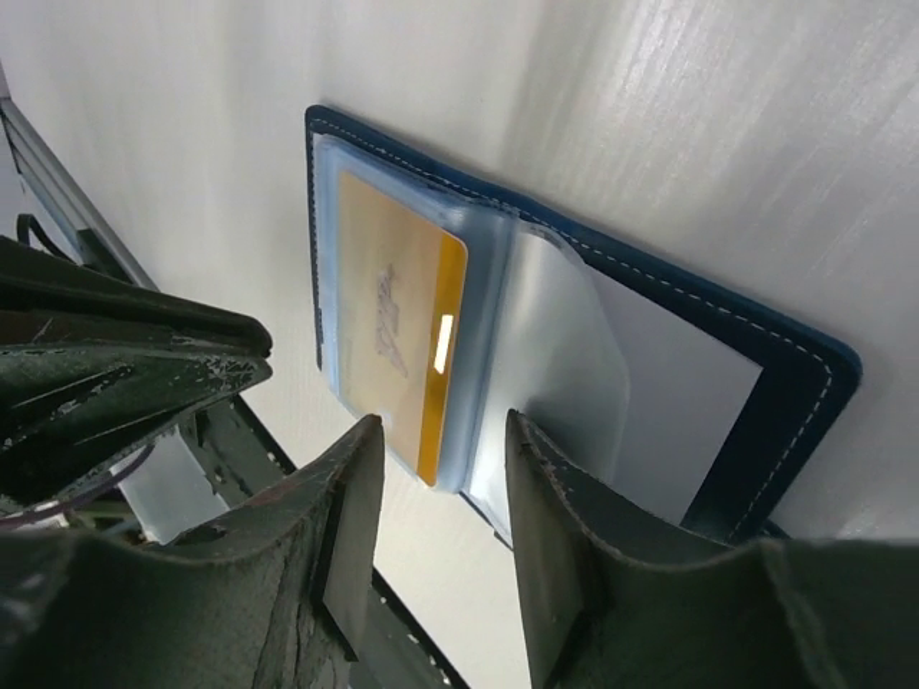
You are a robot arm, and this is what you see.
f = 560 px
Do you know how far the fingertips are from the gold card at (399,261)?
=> 46 mm
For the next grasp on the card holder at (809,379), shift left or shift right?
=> Right
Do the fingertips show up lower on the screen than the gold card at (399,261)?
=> Yes
